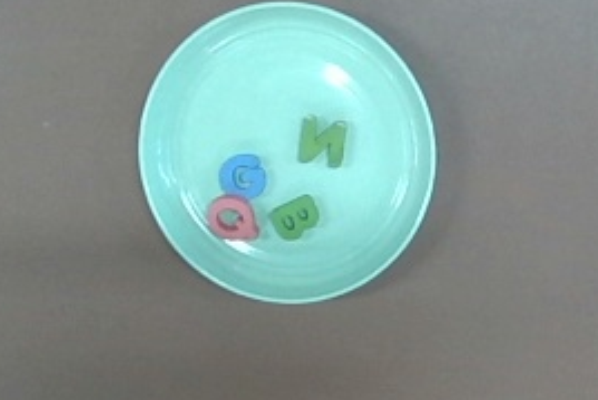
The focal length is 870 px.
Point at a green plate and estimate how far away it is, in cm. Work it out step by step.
Pixel: (286, 126)
Endpoints: (286, 3), (286, 302)
Size in pixels = 302 - 3 = 299 px
Actual size ≈ 19.8 cm
Distance from the camera = focal length · actual size / size in pixels = 870 · 19.8 / 299 = 57.6 cm
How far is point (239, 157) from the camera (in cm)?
59.1
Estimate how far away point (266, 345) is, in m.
0.630
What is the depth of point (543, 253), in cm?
60.5
